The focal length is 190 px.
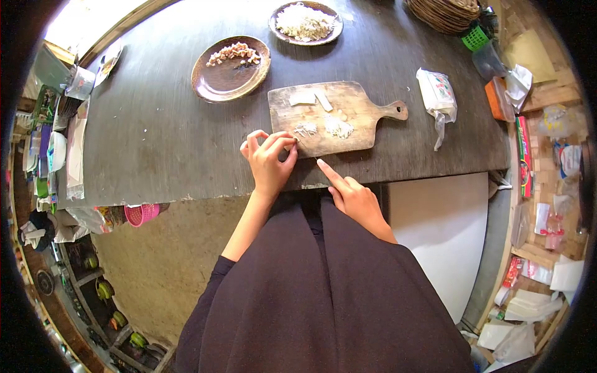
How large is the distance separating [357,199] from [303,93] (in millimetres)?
244

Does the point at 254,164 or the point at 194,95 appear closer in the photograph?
the point at 254,164

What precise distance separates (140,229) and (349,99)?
2.00 m

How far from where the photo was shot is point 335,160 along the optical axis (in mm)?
402

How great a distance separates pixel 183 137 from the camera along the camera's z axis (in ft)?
1.26

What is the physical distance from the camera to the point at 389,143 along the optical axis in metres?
0.40

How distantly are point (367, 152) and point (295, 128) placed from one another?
0.17 m

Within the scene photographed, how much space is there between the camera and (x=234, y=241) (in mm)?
361

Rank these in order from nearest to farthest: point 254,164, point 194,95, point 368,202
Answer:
point 368,202
point 254,164
point 194,95

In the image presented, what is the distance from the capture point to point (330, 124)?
15.06 inches

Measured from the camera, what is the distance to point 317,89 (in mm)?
377

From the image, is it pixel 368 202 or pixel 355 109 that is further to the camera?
pixel 355 109

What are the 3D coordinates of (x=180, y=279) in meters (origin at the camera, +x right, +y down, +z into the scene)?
(-1.130, 0.879, 1.364)

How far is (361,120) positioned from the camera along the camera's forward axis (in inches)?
15.17

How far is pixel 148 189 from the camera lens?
15.44 inches

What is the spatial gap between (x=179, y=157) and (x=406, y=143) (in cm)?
54.5

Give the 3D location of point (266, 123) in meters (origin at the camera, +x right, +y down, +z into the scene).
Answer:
(-0.074, -0.129, 0.391)

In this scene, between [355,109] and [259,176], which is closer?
[259,176]

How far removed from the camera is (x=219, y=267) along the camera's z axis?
0.35 meters

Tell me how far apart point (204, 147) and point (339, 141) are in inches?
11.70

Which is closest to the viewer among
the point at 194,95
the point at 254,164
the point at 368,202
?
the point at 368,202

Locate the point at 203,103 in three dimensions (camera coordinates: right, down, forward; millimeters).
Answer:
(-233, -192, 384)

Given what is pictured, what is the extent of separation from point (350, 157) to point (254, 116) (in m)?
0.23
